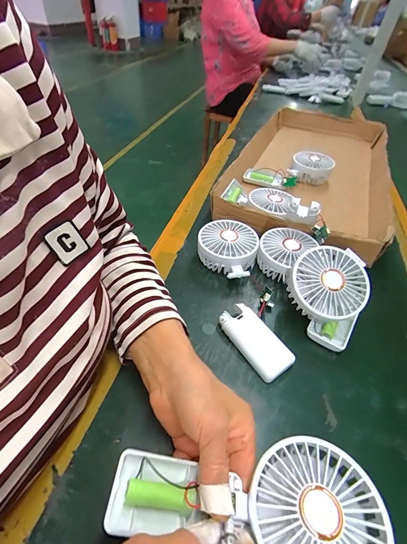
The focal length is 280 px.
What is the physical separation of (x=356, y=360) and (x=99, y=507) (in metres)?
0.291

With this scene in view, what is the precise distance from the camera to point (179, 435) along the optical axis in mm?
229

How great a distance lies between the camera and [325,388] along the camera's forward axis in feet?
0.956

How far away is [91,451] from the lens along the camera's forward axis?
0.241m

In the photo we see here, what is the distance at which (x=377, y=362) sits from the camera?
31.7 centimetres

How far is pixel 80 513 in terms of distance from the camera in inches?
8.37

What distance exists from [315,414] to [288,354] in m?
0.061

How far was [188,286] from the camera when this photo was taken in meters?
0.389

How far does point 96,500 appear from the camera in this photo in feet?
0.717

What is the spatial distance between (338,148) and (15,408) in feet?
2.926

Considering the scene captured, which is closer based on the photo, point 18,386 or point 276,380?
point 18,386

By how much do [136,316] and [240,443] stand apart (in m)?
0.141

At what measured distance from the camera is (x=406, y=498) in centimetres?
23.1

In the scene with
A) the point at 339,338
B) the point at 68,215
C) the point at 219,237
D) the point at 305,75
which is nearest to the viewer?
the point at 68,215

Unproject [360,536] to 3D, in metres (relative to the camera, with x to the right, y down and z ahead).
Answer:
(0.097, 0.163, 0.170)

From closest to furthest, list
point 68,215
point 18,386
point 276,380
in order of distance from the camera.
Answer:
point 18,386 → point 68,215 → point 276,380

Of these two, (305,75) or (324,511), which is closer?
(324,511)

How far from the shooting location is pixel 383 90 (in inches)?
49.35

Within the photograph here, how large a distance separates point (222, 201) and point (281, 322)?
0.219 metres

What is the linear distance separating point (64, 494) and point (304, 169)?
62.2cm

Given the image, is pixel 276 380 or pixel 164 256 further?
pixel 164 256

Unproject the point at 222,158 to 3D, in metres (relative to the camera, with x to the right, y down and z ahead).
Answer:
(0.049, -0.288, 0.701)

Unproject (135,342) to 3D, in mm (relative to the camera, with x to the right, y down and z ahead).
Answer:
(-64, 66, 259)
